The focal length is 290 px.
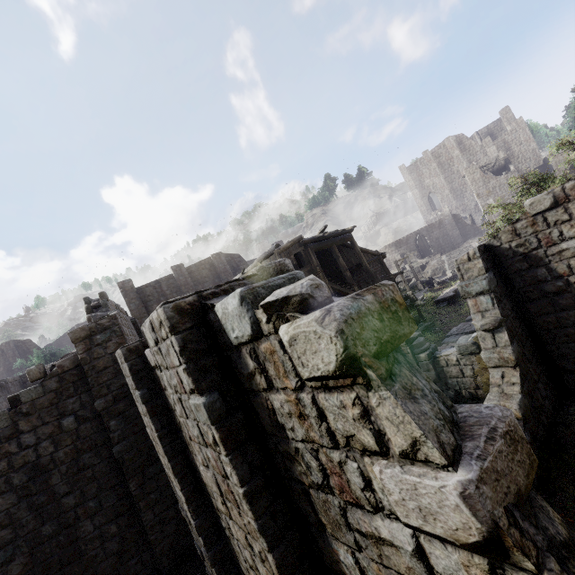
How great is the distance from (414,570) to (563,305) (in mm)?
9499

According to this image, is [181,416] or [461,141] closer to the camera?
[181,416]

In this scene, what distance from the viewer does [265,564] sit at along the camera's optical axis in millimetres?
3008

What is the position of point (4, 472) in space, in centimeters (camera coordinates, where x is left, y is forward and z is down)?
(765, 779, 500)

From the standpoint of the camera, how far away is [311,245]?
60.7ft

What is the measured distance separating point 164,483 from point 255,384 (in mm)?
8477

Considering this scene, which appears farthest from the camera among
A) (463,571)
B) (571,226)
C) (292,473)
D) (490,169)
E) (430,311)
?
(490,169)

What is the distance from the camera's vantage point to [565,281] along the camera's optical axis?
8.00 m

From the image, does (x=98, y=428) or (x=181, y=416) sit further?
(x=98, y=428)

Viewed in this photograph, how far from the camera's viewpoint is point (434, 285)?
1398 inches

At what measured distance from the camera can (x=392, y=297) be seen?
2.07 metres

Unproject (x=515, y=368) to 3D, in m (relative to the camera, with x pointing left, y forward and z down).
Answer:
(-6.10, 7.70, 2.18)

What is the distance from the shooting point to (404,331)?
2.02 metres

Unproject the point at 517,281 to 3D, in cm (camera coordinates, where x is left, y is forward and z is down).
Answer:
(-704, 879, -18)

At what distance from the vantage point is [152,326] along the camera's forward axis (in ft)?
11.4

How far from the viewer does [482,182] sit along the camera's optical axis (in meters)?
47.2

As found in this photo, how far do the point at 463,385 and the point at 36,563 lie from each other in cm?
1430

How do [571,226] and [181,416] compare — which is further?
[571,226]

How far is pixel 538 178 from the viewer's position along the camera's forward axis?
525 inches

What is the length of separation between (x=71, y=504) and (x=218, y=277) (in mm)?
24174

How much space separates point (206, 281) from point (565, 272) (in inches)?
1097

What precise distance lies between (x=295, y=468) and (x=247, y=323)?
1484mm

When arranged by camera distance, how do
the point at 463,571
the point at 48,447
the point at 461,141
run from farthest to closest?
the point at 461,141
the point at 48,447
the point at 463,571
